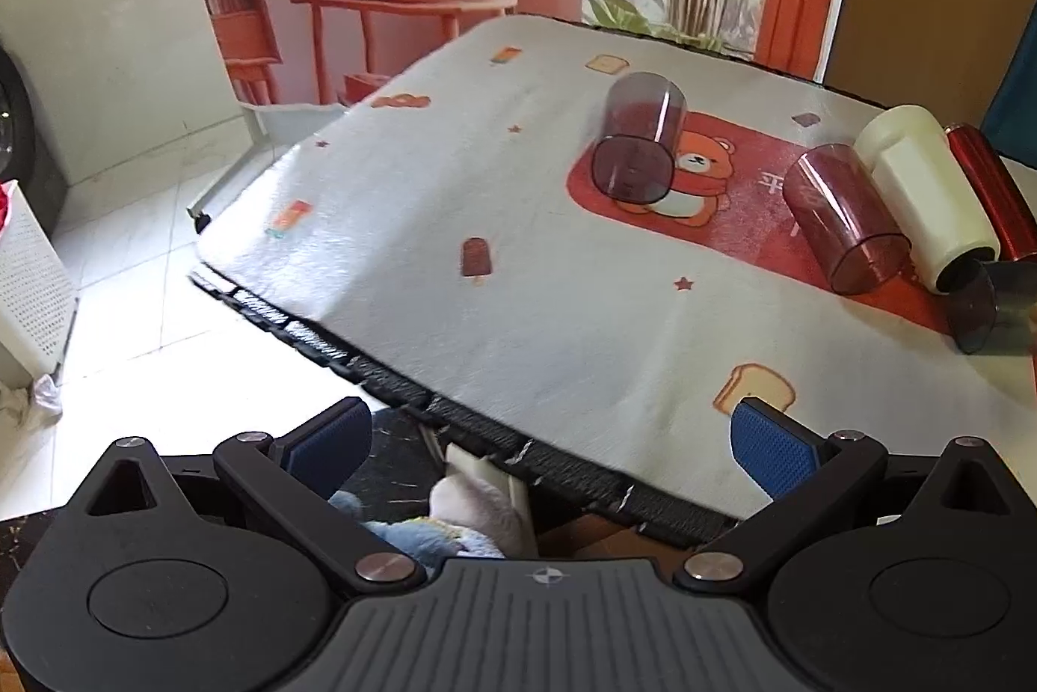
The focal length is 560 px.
[INFO] can see the shiny red cup: True
[INFO] cream cup pixel: [924, 193]
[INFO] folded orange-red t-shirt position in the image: Not in view
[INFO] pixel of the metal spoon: No metal spoon in view
[INFO] smoky purple cup position in the image: [636, 148]
